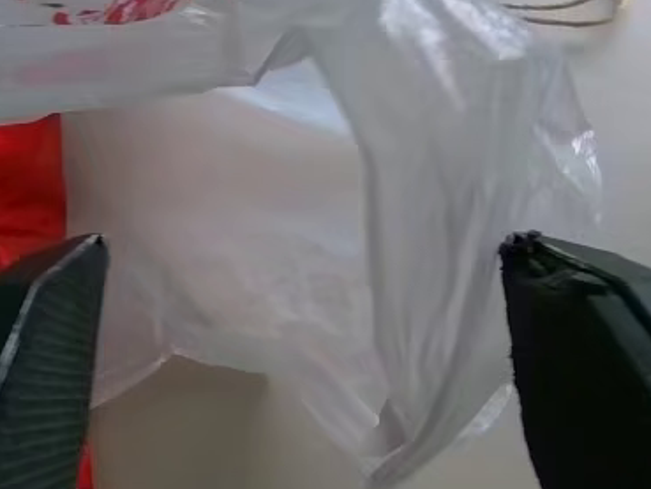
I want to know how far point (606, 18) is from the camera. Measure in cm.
28.6 centimetres

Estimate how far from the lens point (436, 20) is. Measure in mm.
109 millimetres

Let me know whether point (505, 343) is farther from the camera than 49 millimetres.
yes

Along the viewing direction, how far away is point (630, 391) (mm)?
72 millimetres

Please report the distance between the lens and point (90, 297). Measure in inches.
3.6 inches

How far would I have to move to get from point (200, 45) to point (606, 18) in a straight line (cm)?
22.2 centimetres

